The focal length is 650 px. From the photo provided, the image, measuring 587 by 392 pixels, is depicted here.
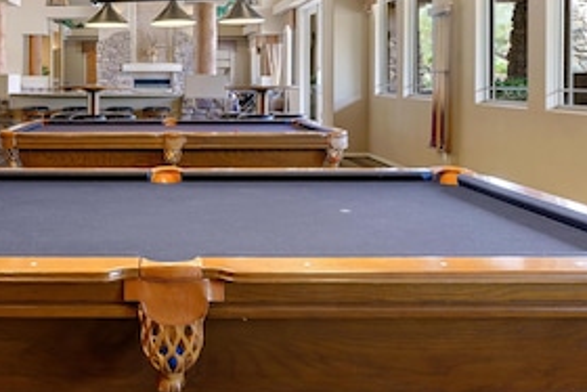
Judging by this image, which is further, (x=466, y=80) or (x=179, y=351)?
(x=466, y=80)

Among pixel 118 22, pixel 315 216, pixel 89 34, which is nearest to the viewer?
pixel 315 216

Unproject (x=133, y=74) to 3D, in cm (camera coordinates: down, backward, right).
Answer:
(-305, -1577, -406)

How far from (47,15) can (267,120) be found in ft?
42.3

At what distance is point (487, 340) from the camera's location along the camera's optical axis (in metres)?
1.42

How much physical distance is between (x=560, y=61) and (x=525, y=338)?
14.4 feet

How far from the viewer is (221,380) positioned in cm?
137

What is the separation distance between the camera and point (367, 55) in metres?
9.26

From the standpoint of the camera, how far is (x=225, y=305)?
123 cm

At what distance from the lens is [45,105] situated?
901cm

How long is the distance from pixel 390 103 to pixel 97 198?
7.04 m

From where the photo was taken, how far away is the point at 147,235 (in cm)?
151

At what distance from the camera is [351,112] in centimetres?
940

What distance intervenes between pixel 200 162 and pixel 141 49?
15.1 metres

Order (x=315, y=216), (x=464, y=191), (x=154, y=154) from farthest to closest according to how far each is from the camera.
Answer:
(x=154, y=154) → (x=464, y=191) → (x=315, y=216)

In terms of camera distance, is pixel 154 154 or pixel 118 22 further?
pixel 118 22

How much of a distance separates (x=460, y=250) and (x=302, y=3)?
13520 millimetres

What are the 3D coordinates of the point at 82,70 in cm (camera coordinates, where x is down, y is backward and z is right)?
(-396, -1956, -669)

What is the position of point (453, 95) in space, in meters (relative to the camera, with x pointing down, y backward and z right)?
(-1.03, -6.82, 1.55)

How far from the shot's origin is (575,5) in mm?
5102

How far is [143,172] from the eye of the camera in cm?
231

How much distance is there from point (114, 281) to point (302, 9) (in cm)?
1483

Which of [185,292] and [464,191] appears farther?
[464,191]
